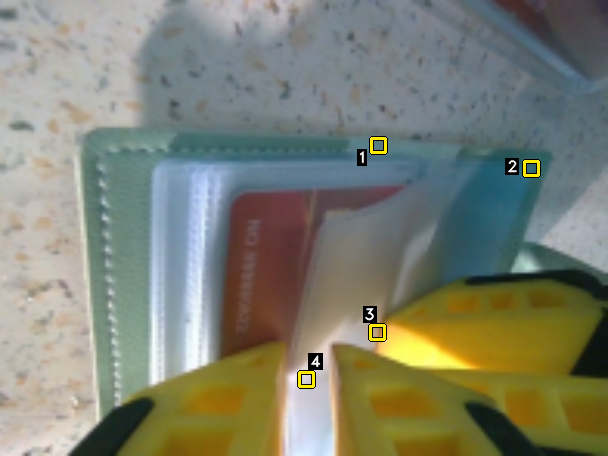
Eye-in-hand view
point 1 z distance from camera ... 9.7 centimetres.
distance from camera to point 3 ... 12.0 centimetres.
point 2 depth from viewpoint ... 14.3 centimetres.
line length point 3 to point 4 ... 2.8 centimetres.
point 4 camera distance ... 10.7 centimetres.
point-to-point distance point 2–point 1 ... 8.2 centimetres.
